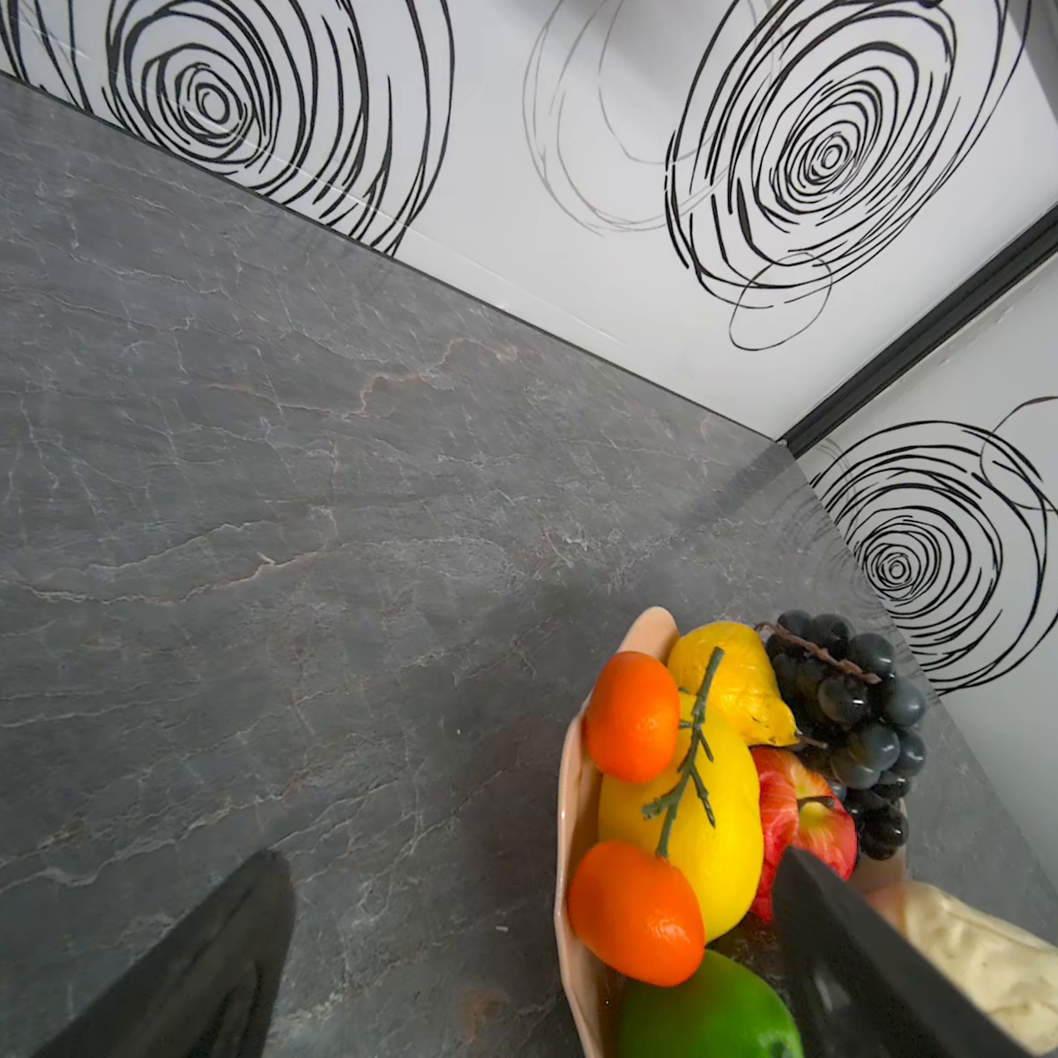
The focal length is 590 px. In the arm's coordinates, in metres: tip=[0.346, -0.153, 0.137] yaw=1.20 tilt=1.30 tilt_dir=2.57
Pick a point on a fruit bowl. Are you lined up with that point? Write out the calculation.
Fruit bowl: pixel (591, 979)
Where the gripper would land, going straight down: (269, 1007)
Gap right in the picture: about 0.087 m
Gap up in the picture: about 0.007 m
Picture right, in the arm's axes = (cos(yaw), sin(yaw)) = (cos(1.20), sin(1.20)) = (0.362, 0.932)
Picture up, in the arm's axes = (-sin(yaw), cos(yaw)) = (-0.932, 0.362)
Move = gap right * picture right + gap up * picture up = 0.087 * (0.362, 0.932) + 0.007 * (-0.932, 0.362) = (0.025, 0.084) m
New position = tip + move = (0.346, -0.153) + (0.025, 0.084) = (0.371, -0.069) m
Distance to move = sqrt(0.025^2 + 0.084^2) = 0.088 m
Lined up (within 0.02 m)? 0.088 >= 0.02, so no
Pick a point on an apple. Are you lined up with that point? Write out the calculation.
Apple: pixel (802, 817)
Where the gripper would land, going straight down: (269, 1007)
Gap right in the picture: about 0.182 m
Gap up in the picture: about 0.063 m
Picture right, in the arm's axes = (cos(yaw), sin(yaw)) = (cos(1.20), sin(1.20)) = (0.362, 0.932)
Picture up, in the arm's axes = (-sin(yaw), cos(yaw)) = (-0.932, 0.362)
Move = gap right * picture right + gap up * picture up = 0.182 * (0.362, 0.932) + 0.063 * (-0.932, 0.362) = (0.007, 0.192) m
New position = tip + move = (0.346, -0.153) + (0.007, 0.192) = (0.353, 0.039) m
Distance to move = sqrt(0.007^2 + 0.192^2) = 0.192 m
Lined up (within 0.02 m)? 0.192 >= 0.02, so no
